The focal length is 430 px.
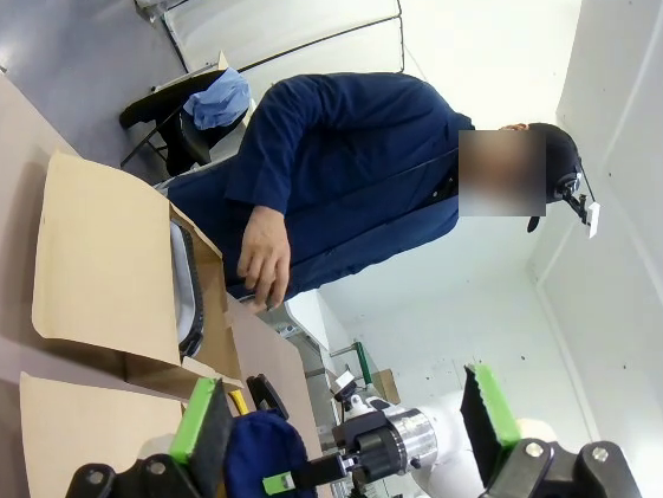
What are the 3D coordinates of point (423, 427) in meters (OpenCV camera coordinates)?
(0.121, 0.234, 0.522)

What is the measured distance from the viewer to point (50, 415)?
0.280 m

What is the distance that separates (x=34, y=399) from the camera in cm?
27.3

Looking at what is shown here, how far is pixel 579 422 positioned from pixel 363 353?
2151mm

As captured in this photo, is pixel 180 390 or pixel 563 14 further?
pixel 563 14

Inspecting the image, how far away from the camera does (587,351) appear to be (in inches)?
113.59

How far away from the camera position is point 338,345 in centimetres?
236.6

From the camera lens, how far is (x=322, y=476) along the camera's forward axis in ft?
1.468

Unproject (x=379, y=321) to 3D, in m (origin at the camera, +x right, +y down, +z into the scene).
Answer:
(0.449, 0.668, 3.924)

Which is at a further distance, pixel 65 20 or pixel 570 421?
pixel 570 421

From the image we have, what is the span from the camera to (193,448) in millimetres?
99

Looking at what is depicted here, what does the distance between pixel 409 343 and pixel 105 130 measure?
2.968 meters

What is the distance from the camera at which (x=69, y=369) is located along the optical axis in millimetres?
381

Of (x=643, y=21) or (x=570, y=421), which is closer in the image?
(x=643, y=21)

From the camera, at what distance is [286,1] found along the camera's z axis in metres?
2.660

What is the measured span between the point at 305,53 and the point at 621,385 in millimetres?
3290

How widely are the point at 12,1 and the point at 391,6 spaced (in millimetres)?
2427

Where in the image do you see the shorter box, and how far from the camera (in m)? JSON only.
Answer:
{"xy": [105, 257], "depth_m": 0.422}
